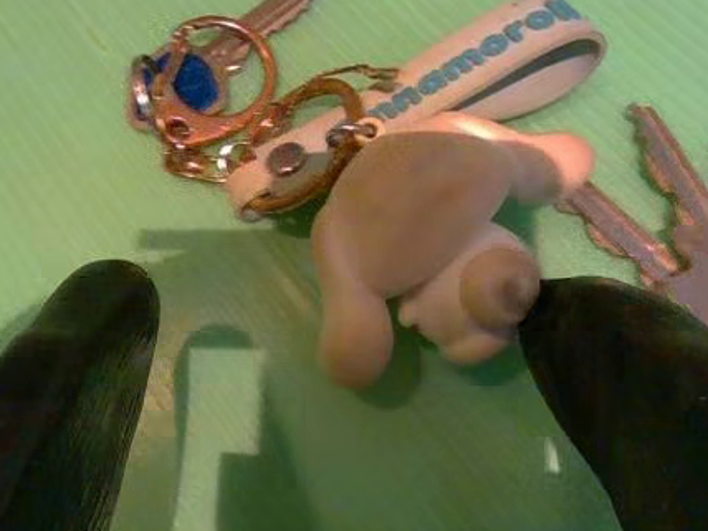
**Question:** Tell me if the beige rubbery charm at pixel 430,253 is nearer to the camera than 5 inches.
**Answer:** yes

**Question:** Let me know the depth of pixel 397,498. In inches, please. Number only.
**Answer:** 5

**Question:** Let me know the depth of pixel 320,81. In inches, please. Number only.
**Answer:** 5

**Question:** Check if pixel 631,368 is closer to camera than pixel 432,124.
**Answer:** yes

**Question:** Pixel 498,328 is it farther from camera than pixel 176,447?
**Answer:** no

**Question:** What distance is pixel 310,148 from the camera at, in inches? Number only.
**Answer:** 5

